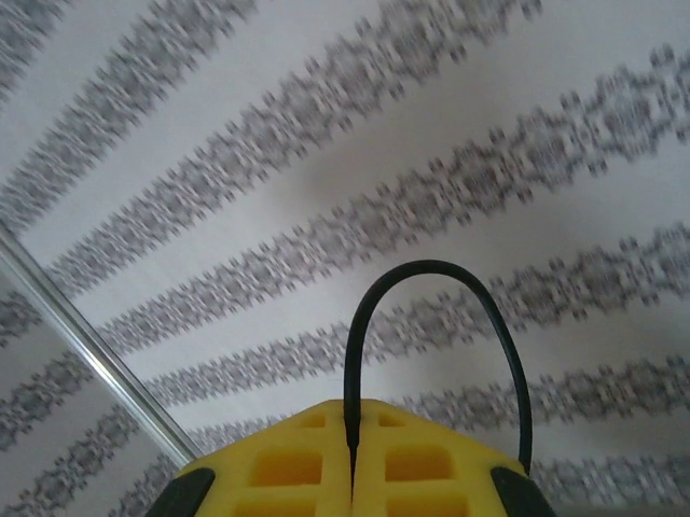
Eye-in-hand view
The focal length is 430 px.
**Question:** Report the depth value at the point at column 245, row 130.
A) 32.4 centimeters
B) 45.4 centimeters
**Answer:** B)

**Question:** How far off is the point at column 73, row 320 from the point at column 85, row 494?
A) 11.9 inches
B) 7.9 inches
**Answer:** A)

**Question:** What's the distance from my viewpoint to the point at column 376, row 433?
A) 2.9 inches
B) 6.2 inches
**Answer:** A)

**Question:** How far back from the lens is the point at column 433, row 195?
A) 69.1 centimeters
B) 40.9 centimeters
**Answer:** B)

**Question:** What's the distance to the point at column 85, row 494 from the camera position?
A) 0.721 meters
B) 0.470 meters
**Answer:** A)

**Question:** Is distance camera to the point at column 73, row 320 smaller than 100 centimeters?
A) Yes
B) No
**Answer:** A)

